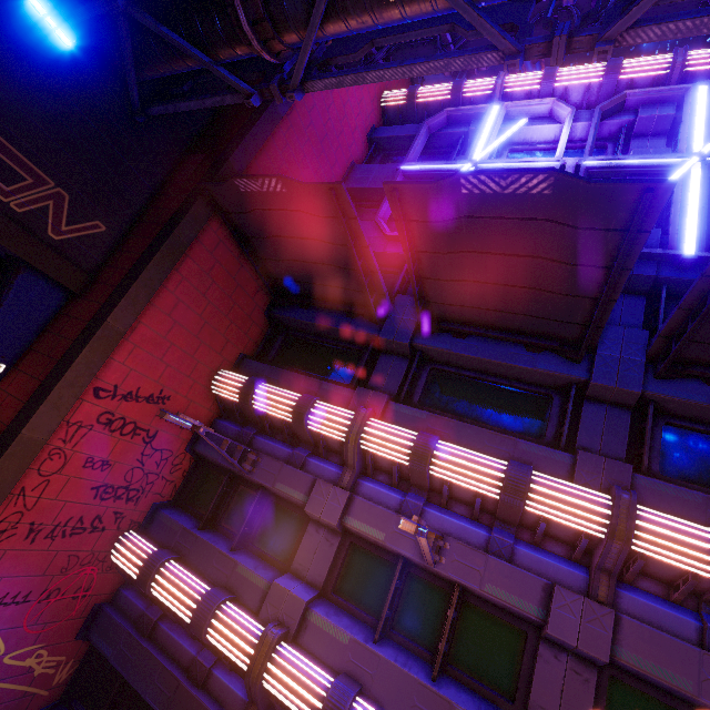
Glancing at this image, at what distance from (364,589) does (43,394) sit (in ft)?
25.0

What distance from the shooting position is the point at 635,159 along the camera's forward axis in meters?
9.52

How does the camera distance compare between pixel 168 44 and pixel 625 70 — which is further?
pixel 625 70

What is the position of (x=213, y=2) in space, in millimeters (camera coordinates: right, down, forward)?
(-2520, -6275, 6324)

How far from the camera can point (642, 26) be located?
4391mm

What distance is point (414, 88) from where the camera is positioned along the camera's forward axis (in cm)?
1434

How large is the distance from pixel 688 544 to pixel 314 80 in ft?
33.2

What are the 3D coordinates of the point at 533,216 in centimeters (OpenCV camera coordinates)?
(287, -223, 573)

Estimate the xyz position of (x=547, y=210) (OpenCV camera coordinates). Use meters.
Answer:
(2.99, -2.25, 5.52)

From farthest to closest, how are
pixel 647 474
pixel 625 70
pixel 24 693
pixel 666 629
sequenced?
pixel 625 70 > pixel 24 693 > pixel 647 474 > pixel 666 629

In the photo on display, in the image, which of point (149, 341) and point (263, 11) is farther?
point (149, 341)

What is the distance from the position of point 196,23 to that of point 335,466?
380 inches

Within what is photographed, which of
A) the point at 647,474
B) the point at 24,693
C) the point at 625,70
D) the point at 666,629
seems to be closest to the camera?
the point at 666,629

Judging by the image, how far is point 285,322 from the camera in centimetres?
1161

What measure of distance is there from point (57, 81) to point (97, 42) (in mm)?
1400

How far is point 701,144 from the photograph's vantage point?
9.11 metres

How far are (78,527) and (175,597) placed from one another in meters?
2.70

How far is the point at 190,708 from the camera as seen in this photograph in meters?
7.09

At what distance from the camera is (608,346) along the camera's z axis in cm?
774

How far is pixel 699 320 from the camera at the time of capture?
5.81 metres

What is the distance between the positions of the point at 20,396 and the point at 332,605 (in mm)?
7854

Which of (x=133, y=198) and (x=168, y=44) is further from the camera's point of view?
(x=133, y=198)

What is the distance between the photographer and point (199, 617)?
23.7ft
